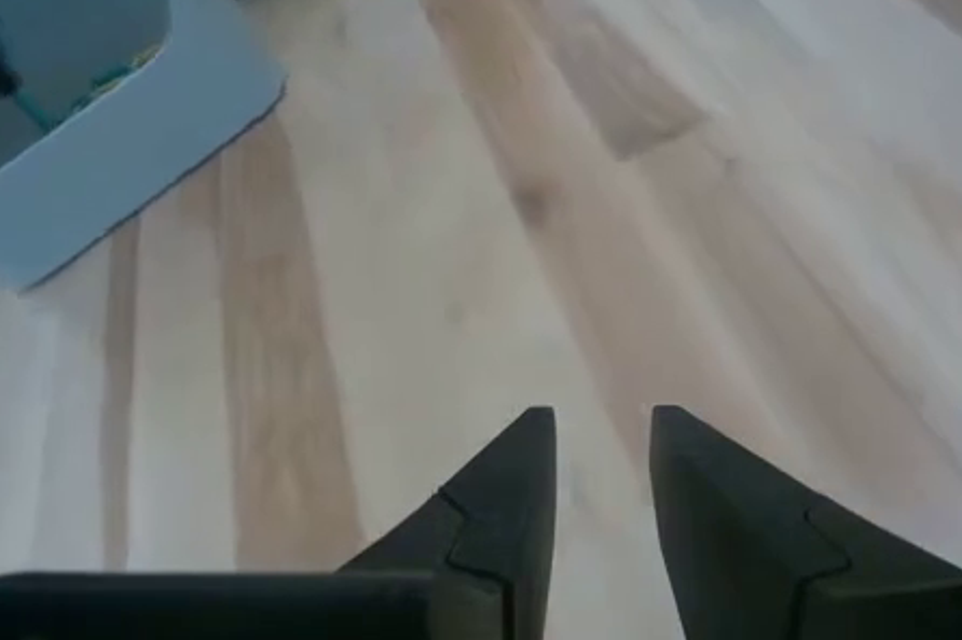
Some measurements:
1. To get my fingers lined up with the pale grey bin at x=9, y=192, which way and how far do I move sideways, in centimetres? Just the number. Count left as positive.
25.0
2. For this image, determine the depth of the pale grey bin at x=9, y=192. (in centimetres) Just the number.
31.2
